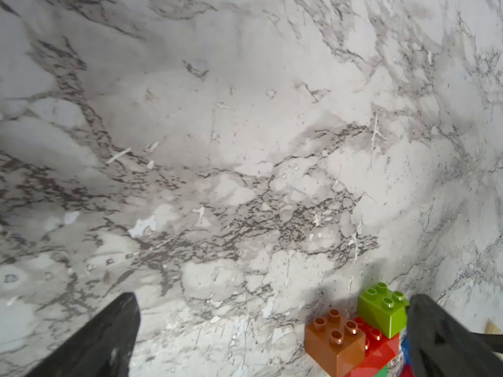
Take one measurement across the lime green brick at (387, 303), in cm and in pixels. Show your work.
Physical size: about 3.4 cm
Endpoints: (372, 326), (396, 291)
Apparent size = sqrt((396 - 372)^2 + (326 - 291)^2) = 42 px
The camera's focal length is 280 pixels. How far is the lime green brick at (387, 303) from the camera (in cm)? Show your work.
Depth = focal length * physical size / apparent size = 280 * 3.4 / 42 = 22.7 cm
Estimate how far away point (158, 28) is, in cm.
13.6
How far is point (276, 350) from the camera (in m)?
0.198
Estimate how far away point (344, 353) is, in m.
0.188
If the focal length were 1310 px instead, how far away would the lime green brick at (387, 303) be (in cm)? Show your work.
Depth = focal length * physical size / apparent size = 1310 * 3.4 / 42 = 106.0 cm
